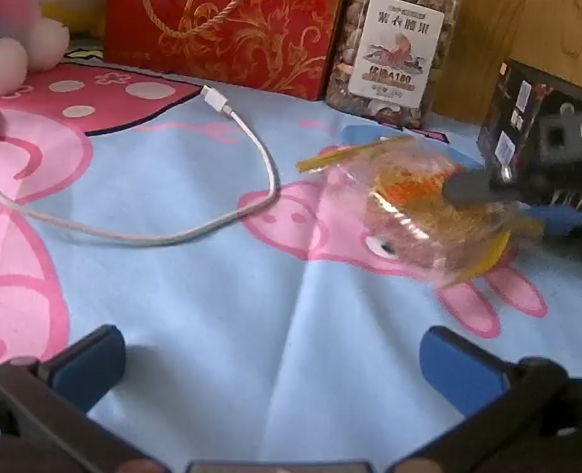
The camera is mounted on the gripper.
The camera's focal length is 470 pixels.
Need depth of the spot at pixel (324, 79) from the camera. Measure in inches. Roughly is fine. 15 in
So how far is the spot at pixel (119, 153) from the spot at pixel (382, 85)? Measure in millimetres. 220 mm
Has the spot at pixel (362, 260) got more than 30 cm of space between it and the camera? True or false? false
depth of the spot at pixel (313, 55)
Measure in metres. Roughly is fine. 0.37 m
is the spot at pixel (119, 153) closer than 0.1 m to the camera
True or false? false
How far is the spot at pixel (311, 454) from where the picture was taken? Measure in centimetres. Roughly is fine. 13 cm
